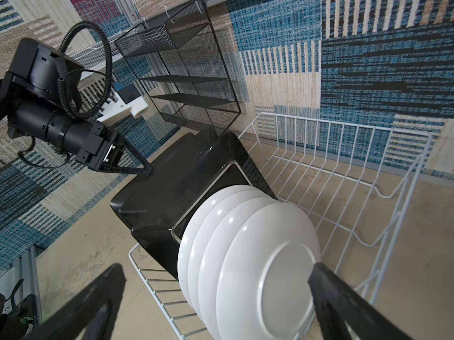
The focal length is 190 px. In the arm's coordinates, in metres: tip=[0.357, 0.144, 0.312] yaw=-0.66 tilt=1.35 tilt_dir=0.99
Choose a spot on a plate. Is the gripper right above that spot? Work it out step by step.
Plate: at (263, 300)
Where the gripper would land: below the image
Gap right in the image ≈ 0.004 m
Gap up in the image ≈ 0.034 m
Image right, in the arm's axes = (cos(yaw), sin(yaw)) = (cos(-0.66), sin(-0.66)) = (0.790, -0.613)
Image up, in the arm's axes = (-sin(yaw), cos(yaw)) = (0.613, 0.790)
Move = gap right * image right + gap up * image up = 0.004 * (0.790, -0.613) + 0.034 * (0.613, 0.790) = (0.024, 0.024) m
Target = tip + move = (0.357, 0.144) + (0.024, 0.024) = (0.381, 0.168) m
Length of the move = sqrt(0.024^2 + 0.024^2) = 0.034 m
Lined up (within 0.02 m)? 0.034 >= 0.02, so no
